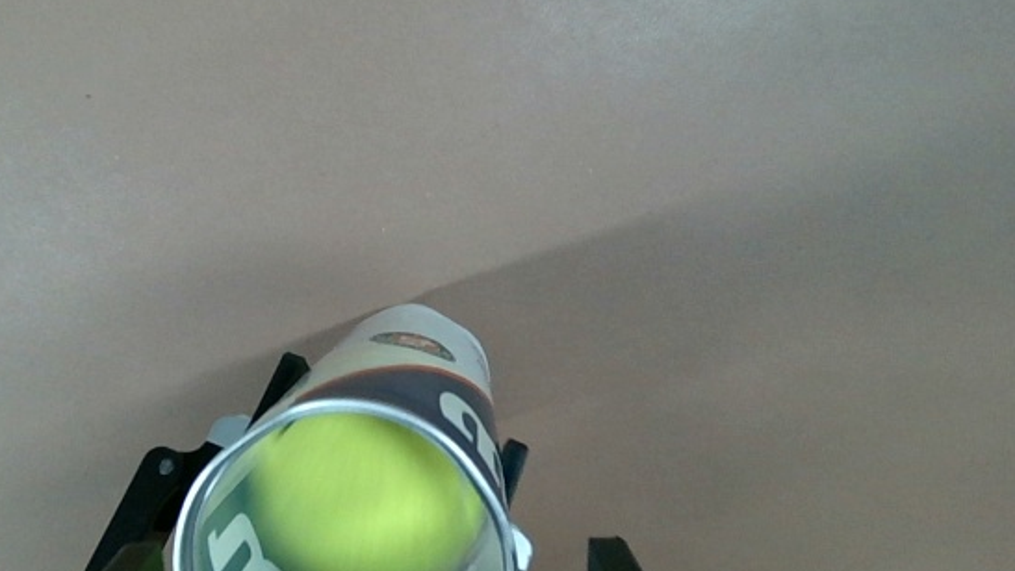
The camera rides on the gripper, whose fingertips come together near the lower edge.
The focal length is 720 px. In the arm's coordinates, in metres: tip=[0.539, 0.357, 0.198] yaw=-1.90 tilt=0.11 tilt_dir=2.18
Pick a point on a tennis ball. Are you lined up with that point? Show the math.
Tennis ball: pixel (370, 518)
Where the gripper would land: (389, 499)
Offset right in the picture ≈ -0.006 m
Offset up in the picture ≈ -0.005 m
Picture right, in the arm's axes = (cos(yaw), sin(yaw)) = (cos(-1.90), sin(-1.90)) = (-0.323, -0.946)
Picture up, in the arm's axes = (-sin(yaw), cos(yaw)) = (0.946, -0.323)
Move = offset right × picture right + offset up × picture up = -0.006 × (-0.323, -0.946) + (-0.005) × (0.946, -0.323) = (-0.003, 0.007) m
Goal = tip + move = (0.539, 0.357) + (-0.003, 0.007) = (0.536, 0.364) m
Length of the move = √((-0.003)² + 0.007²) = 0.008 m
Lined up (within 0.02 m)? 0.008 < 0.02, so yes
